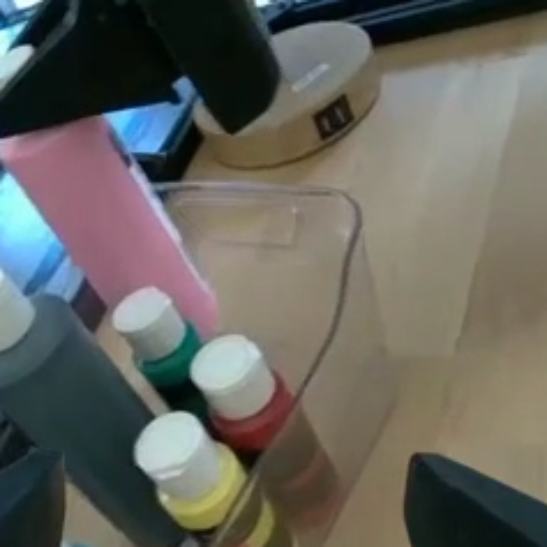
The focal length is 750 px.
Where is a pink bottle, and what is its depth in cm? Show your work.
Position in the image: (77, 174)
Opposite edges: (74, 261), (157, 202)
Size in the image = √((157 − 74)² + (261 − 202)²) = 102 px
Physical size ≈ 4.6 cm
Distance from the camera = focal length × physical size ÷ size in the image = 750 × 4.6 ÷ 102 = 33.8 cm
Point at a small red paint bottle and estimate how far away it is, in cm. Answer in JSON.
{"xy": [261, 425], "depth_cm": 29.2}
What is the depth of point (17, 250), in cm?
242.8
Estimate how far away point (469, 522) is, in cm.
8.7
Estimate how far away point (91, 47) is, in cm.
27.7
